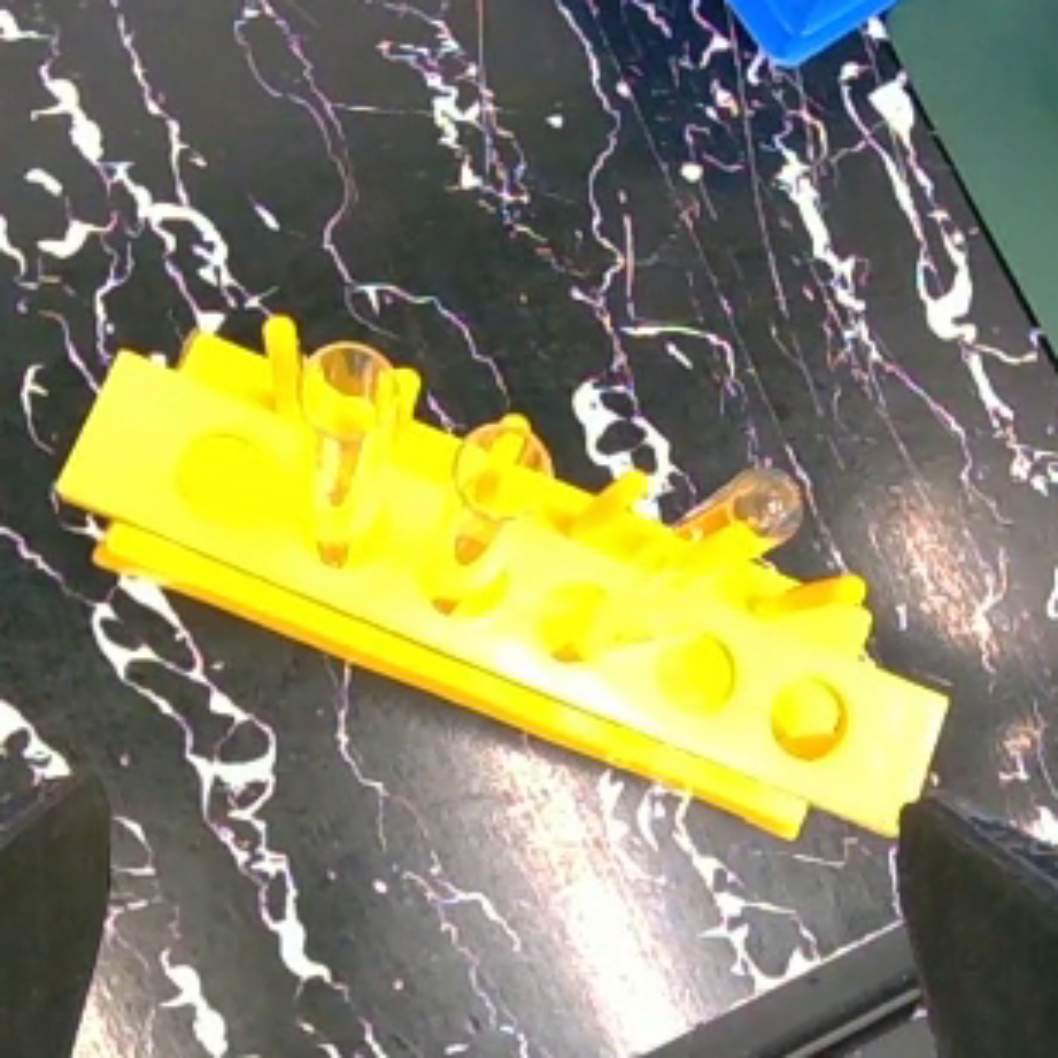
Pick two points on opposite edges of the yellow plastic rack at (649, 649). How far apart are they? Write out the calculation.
Real size ≈ 22.6 cm
Edge pixels: (97, 404), (937, 737)
Size in pixels = sqrt((937 - 97)^2 + (737 - 404)^2) = 904 px
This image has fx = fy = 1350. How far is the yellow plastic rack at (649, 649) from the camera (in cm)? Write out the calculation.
Depth = focal length * real size / size in pixels = 1350 * 22.6 / 904 = 33.8 cm
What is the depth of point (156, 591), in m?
0.41
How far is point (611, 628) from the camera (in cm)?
33.7
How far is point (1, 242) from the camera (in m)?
0.41
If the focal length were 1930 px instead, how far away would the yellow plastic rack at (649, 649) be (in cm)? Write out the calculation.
Depth = focal length * real size / size in pixels = 1930 * 22.6 / 904 = 48.2 cm
